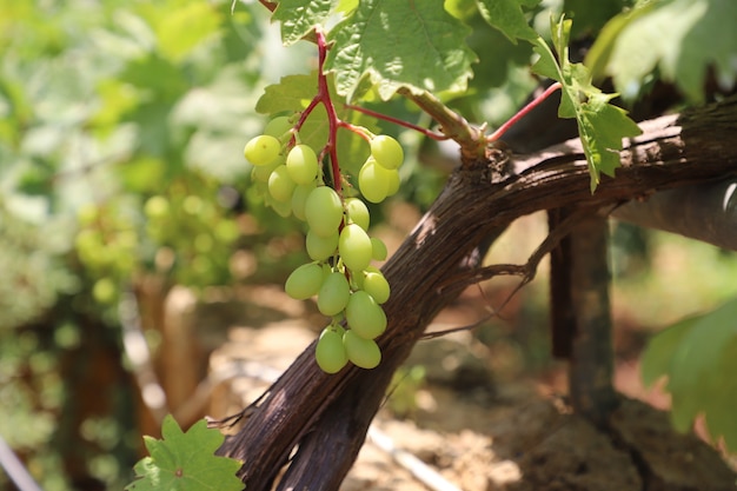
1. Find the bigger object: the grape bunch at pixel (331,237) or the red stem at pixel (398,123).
Comparing the grape bunch at pixel (331,237) and the red stem at pixel (398,123), the one that measures more along its longest axis is the grape bunch.
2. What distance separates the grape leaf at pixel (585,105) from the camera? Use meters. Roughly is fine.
The range from the camera to the grape leaf at pixel (585,105) is 0.60 metres.
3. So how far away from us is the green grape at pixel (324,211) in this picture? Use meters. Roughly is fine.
From the viewpoint of this photo, the green grape at pixel (324,211) is 0.56 metres away.
